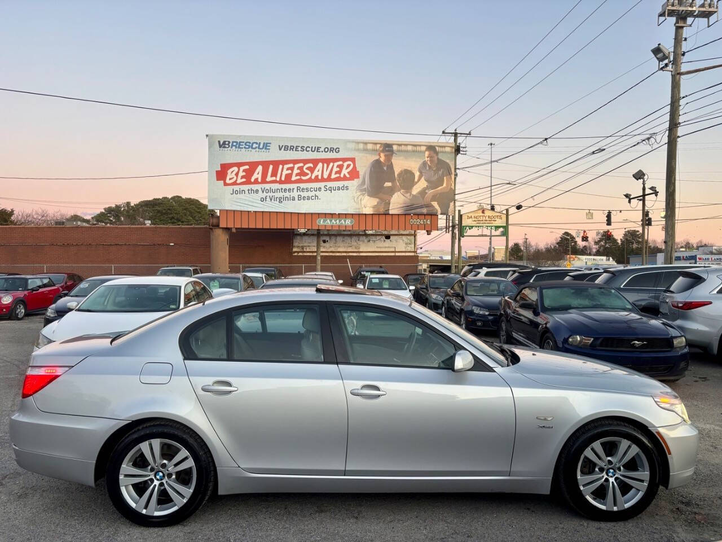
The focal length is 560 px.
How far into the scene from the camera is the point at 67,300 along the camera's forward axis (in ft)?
36.8

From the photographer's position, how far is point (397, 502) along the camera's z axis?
13.5 ft

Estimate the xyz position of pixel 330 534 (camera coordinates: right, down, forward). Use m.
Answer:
(-0.20, 1.73, 3.64)

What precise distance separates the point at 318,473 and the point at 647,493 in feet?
7.47

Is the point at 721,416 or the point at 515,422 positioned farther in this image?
the point at 721,416

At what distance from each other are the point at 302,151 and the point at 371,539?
33.9m

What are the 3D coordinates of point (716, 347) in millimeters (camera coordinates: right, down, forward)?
(5989, 1287, 9352)

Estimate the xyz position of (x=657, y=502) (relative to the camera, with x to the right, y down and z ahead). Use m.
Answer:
(2.24, 1.74, 4.19)

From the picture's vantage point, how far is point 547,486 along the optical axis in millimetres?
3807

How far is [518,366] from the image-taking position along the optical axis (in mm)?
4027

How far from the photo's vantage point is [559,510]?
13.1 feet

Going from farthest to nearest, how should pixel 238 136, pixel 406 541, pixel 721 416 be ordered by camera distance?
1. pixel 238 136
2. pixel 721 416
3. pixel 406 541

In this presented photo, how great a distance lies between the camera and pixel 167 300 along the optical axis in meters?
8.77

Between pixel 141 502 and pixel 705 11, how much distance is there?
2125cm

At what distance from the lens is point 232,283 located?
48.1 ft

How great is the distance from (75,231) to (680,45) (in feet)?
119

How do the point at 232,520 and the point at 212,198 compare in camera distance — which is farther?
the point at 212,198

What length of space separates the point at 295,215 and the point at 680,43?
78.9ft

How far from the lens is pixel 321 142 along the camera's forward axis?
3609 centimetres

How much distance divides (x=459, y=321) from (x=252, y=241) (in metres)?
27.3

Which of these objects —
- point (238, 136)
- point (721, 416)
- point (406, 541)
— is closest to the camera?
point (406, 541)

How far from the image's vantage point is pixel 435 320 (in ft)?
13.3

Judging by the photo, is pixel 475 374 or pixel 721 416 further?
pixel 721 416
